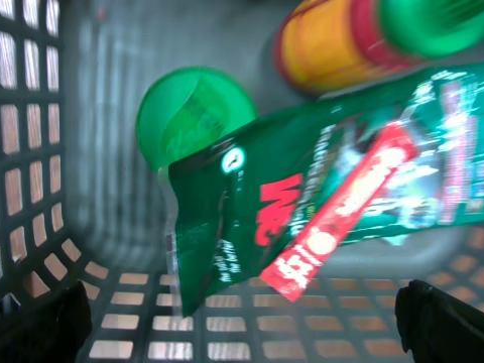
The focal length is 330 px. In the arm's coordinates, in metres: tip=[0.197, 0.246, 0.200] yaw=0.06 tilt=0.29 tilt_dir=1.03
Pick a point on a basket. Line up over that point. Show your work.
Basket: at (43, 218)
Spot straight below the gripper: (211, 175)
Error right in the picture ≈ -0.115 m
Error up in the picture ≈ -0.020 m
Picture right, in the arm's axes = (cos(yaw), sin(yaw)) = (cos(0.06), sin(0.06)) = (0.998, 0.060)
Picture up, in the arm's axes = (-sin(yaw), cos(yaw)) = (-0.060, 0.998)
Move = error right × picture right + error up × picture up = -0.115 × (0.998, 0.060) + (-0.020) × (-0.060, 0.998) = (-0.114, -0.027) m
Goal = tip + move = (0.197, 0.246) + (-0.114, -0.027) = (0.083, 0.219) m
Length of the move = √((-0.114)² + (-0.027)²) = 0.117 m
Lined up to begin with (within 0.02 m)? 0.117 ≥ 0.02, so no
